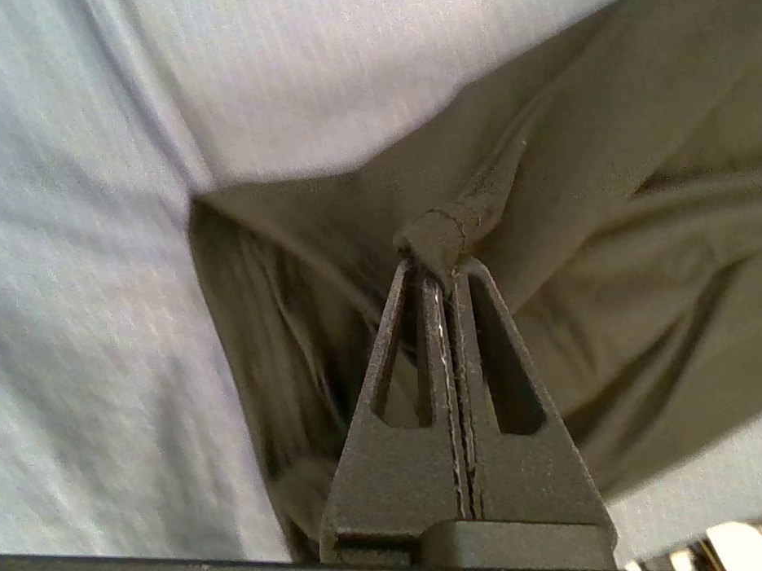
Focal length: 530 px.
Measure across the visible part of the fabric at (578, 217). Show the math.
True size ≈ 19.6 cm
Edges: (507, 66), (690, 454)
Size in the image = √((690 - 507)² + (454 - 66)²) = 429 px
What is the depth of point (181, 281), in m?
0.200
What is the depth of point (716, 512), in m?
0.263
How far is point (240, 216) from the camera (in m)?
0.193
